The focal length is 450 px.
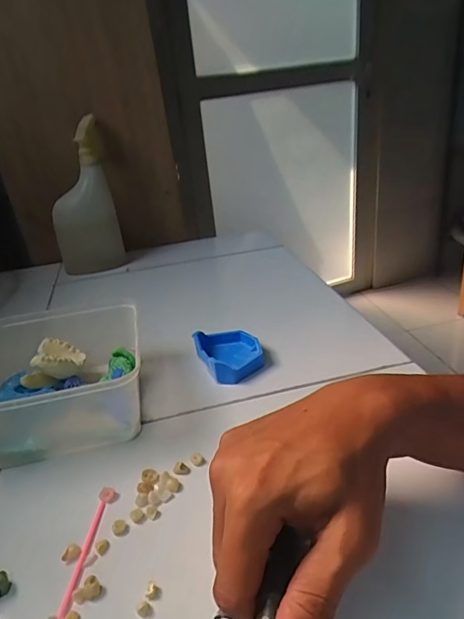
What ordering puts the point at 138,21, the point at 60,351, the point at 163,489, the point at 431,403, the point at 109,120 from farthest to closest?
1. the point at 109,120
2. the point at 138,21
3. the point at 60,351
4. the point at 163,489
5. the point at 431,403

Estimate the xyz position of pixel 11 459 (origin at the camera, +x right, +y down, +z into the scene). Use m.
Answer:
(-0.184, 0.124, 0.377)

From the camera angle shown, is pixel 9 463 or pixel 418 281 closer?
pixel 9 463

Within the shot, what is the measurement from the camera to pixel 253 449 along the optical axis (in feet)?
0.799

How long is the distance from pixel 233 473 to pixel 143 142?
62.8 centimetres

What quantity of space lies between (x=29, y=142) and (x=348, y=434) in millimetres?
666

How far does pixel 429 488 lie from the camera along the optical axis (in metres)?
0.306

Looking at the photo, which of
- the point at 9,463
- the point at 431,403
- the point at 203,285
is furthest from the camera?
the point at 203,285

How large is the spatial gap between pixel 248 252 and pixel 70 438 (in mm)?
484

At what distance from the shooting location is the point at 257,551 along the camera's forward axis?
0.217 m

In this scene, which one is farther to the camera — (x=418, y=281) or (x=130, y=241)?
(x=418, y=281)

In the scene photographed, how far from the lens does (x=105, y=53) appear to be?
2.137 ft

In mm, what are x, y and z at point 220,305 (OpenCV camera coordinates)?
(-21, -6, 821)

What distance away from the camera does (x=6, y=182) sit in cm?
72.0

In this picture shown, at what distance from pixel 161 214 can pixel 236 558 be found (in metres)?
0.685

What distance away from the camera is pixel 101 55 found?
653mm

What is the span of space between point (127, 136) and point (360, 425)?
2.071 feet

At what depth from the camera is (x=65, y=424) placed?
0.395 metres

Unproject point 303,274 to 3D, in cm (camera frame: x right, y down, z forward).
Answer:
(12.7, -6.2, 80.7)

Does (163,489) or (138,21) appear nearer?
(163,489)

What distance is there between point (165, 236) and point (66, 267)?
19.3 cm

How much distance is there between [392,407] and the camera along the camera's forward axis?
0.842ft

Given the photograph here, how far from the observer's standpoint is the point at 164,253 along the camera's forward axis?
80.6cm
